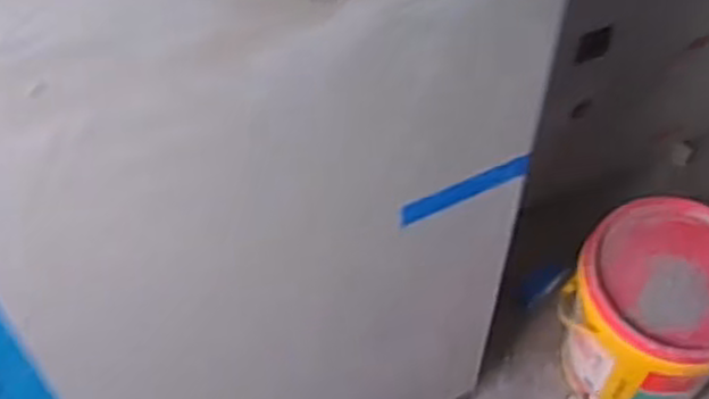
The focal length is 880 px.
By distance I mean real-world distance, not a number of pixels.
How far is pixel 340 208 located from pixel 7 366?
0.377 metres

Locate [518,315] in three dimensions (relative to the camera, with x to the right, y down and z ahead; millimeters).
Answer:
(331, 233, 1737)

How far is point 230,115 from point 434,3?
0.215 metres

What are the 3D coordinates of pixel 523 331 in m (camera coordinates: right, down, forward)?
(0.338, 0.263, 1.724)

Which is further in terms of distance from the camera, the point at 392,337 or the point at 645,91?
the point at 645,91

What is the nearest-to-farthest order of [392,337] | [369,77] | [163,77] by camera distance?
[163,77]
[369,77]
[392,337]

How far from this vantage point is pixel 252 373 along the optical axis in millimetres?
1291

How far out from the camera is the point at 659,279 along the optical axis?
1.448 meters

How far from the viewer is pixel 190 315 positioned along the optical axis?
1.153 meters

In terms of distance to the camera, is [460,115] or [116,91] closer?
[116,91]

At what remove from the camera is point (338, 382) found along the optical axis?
1372mm

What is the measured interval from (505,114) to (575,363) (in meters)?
0.867

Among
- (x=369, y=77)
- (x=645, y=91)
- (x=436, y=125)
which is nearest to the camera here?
(x=369, y=77)

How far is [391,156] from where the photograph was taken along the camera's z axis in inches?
37.82

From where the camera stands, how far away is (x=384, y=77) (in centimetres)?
85.9

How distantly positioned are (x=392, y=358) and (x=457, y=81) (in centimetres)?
61.0

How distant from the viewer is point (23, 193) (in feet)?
2.529

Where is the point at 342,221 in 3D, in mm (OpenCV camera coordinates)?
(-12, 25, 1026)

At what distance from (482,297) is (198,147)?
0.626 metres

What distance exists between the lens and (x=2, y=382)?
0.979 metres

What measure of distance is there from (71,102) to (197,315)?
496mm

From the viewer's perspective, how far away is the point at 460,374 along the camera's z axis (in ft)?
4.973
